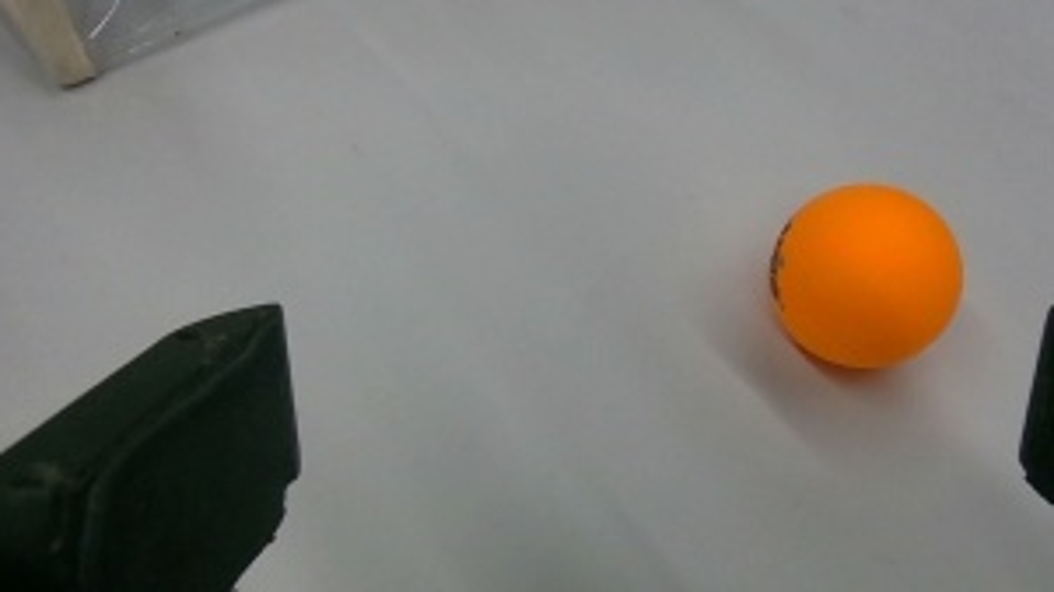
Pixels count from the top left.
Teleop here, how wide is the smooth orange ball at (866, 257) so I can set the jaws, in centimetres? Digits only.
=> 4
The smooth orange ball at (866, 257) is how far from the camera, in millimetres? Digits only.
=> 150
